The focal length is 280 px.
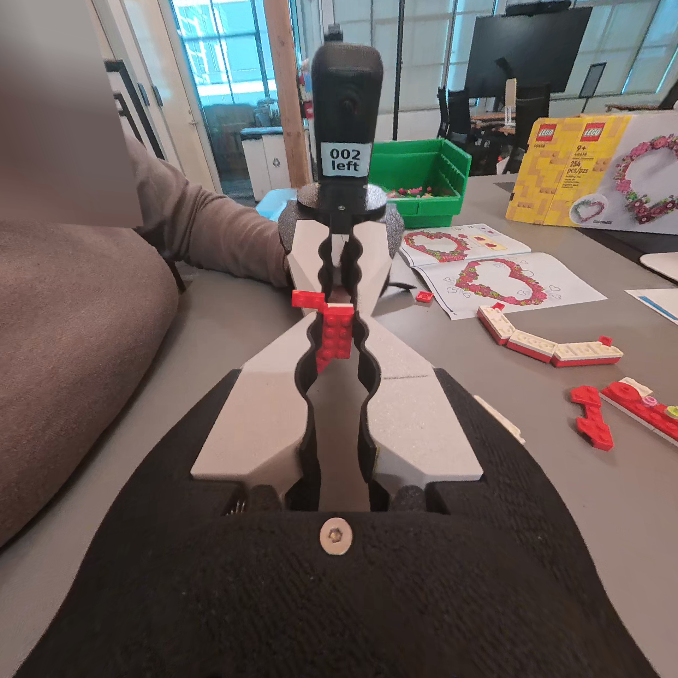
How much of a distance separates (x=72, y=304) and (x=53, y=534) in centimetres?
13.7

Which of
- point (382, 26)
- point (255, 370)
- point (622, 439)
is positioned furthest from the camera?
point (382, 26)

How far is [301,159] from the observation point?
271.6cm

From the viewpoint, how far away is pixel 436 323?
0.927 ft

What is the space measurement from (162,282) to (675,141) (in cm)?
62.8

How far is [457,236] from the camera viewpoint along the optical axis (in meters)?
0.447

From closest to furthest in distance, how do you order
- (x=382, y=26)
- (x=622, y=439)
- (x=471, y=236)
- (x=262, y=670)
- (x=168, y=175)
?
(x=262, y=670) → (x=622, y=439) → (x=168, y=175) → (x=471, y=236) → (x=382, y=26)

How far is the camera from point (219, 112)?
4088 millimetres

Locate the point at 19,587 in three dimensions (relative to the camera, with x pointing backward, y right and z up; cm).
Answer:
(-14.0, -15.7, -12.2)

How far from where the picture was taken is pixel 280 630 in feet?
0.132

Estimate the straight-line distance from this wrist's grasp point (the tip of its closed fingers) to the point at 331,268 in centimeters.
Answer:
10.5

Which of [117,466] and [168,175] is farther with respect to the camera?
[168,175]

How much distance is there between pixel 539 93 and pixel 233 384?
2783 mm

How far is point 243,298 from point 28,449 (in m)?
0.228

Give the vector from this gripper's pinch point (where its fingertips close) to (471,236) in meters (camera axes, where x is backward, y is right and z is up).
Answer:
(-0.291, 0.208, 0.147)

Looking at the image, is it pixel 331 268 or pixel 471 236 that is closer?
pixel 331 268

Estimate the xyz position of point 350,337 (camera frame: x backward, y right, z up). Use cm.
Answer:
(-15.2, 0.6, 0.1)

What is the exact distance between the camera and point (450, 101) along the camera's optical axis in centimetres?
299.2

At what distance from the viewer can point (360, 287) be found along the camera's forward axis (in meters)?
0.165

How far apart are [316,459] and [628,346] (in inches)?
10.82

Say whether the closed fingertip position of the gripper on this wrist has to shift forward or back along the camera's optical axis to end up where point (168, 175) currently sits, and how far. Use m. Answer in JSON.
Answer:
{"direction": "forward", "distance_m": 0.199}

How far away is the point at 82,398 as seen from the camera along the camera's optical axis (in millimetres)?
180

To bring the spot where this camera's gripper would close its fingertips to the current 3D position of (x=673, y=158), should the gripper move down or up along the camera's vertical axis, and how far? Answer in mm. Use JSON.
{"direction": "up", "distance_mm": 218}

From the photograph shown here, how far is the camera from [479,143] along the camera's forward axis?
3243mm

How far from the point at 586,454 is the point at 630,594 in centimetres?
6.8

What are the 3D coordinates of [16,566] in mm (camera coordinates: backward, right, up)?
(-147, -166, -117)

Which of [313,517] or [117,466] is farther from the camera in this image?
[117,466]
